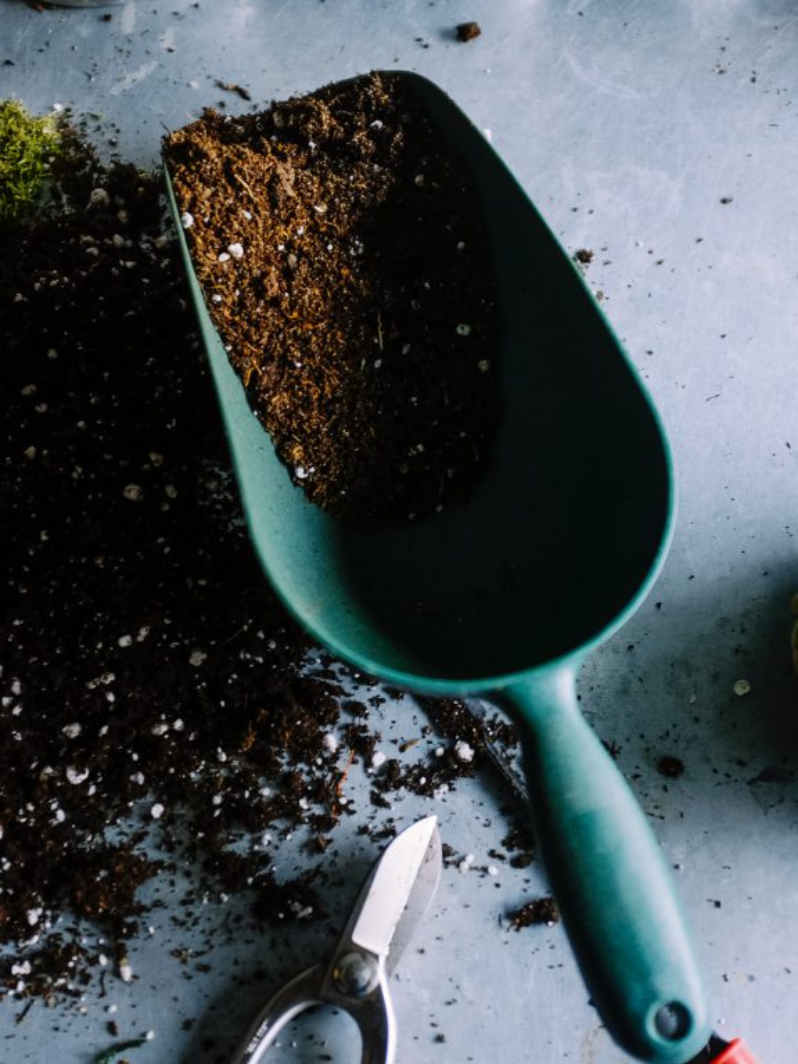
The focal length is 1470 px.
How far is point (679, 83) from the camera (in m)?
0.521
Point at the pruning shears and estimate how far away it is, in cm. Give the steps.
Pixel: (365, 952)
Opposite edges: (256, 1063), (437, 819)
Size in the image = √((437 - 256)² + (1063 - 819)²) = 304 px
True size ≈ 9.4 cm
Distance from the camera = focal length × true size / size in the image = 1470 × 9.4 / 304 = 45.5 cm
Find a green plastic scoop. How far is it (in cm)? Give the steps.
Pixel: (518, 592)
Opposite edges: (394, 72), (643, 1056)
Size in the image = √((643 - 394)² + (1056 - 72)²) = 1015 px
True size ≈ 31.4 cm
Distance from the camera = focal length × true size / size in the image = 1470 × 31.4 / 1015 = 45.5 cm
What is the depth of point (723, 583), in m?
0.495
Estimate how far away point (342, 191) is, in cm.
46.8
